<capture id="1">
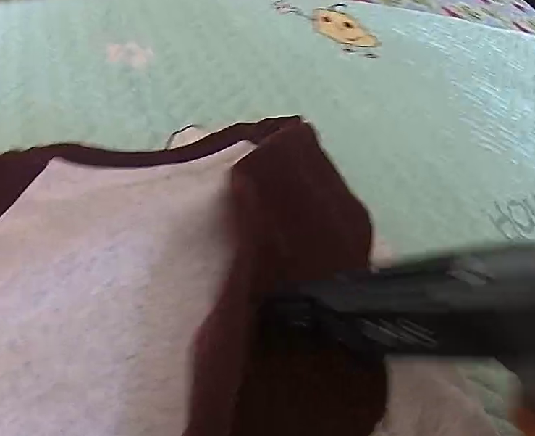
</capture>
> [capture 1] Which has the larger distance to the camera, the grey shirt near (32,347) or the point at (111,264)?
point at (111,264)
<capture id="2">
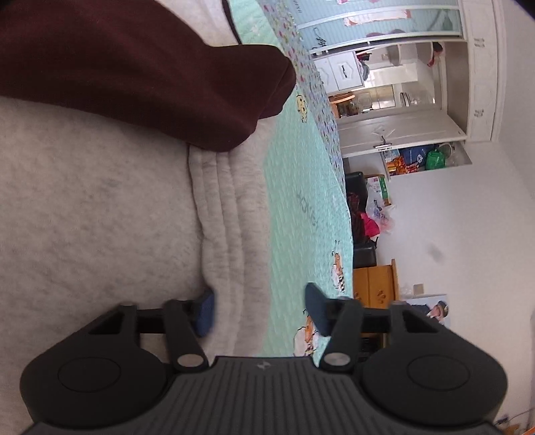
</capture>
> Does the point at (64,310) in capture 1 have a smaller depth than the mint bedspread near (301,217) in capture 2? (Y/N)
Y
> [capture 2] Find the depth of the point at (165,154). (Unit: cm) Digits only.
13.8
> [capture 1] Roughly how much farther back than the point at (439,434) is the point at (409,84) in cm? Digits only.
28.8
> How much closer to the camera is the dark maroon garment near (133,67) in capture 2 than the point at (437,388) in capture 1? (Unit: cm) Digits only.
17.0
